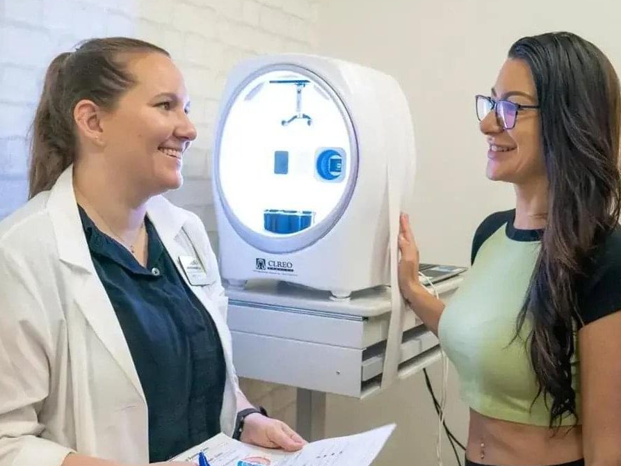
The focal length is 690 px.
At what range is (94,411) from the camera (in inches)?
42.8

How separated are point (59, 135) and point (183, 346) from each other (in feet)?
1.43

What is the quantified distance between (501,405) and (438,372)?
1.17 meters

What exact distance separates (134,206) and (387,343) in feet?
2.14

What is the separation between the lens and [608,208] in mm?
1275

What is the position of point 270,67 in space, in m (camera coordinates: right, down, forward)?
(-0.09, -0.38, 1.60)

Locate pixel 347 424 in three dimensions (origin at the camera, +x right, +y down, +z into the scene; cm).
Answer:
(14, 72, 262)

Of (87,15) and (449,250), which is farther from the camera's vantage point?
(449,250)

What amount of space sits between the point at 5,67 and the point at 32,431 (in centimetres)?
77

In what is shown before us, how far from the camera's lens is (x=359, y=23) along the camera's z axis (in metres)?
2.51

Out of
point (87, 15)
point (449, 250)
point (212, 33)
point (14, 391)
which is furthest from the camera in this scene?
point (449, 250)

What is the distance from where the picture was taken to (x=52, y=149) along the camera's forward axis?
4.11 ft

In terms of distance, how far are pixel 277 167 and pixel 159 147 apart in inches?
21.0

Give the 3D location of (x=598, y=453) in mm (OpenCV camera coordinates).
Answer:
(489, 374, 1173)

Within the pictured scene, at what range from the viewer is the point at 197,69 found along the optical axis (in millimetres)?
1970

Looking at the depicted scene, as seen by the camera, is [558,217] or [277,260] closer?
[558,217]

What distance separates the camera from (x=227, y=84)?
167 centimetres

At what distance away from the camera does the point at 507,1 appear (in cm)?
225

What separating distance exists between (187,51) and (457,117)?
95 centimetres

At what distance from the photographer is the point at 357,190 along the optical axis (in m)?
1.52

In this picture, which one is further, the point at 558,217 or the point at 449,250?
the point at 449,250

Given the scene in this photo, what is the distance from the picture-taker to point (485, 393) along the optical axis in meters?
1.33

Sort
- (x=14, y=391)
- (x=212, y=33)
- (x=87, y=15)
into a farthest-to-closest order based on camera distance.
(x=212, y=33) > (x=87, y=15) > (x=14, y=391)
